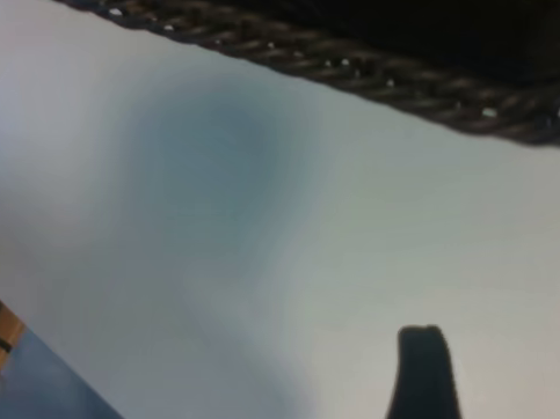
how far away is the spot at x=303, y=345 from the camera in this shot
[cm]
It's about 29.9 centimetres away.
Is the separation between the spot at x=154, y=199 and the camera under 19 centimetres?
No
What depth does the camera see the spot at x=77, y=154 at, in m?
0.342 metres.
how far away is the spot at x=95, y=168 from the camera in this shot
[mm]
That's 338 millimetres.
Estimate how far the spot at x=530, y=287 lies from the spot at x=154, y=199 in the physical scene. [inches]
Around 7.6 inches, point to point.
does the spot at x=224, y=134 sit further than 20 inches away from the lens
No
